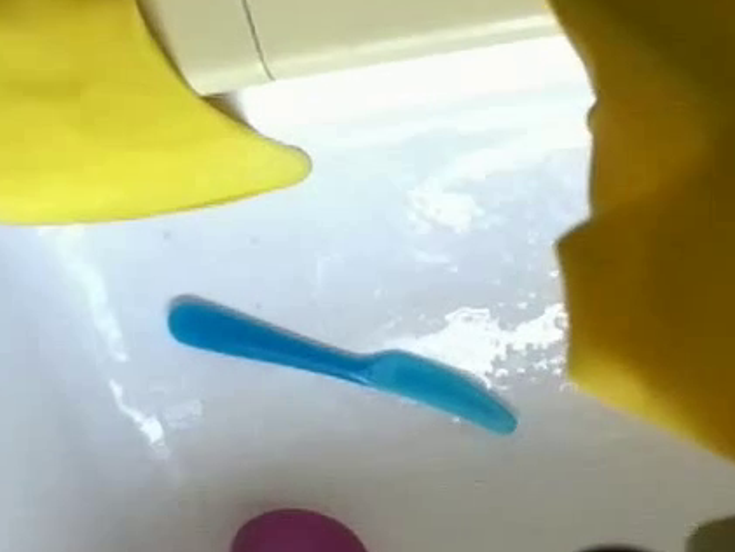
Which one is closer up, the surface at x=138, y=304 or the surface at x=63, y=135?
Looks like the surface at x=63, y=135.
From the matching yellow rubber glove at x=16, y=75, how far is the surface at x=632, y=327?
It comes to 27.9cm.
distance camera the matching yellow rubber glove at x=16, y=75
That's 38.4cm.
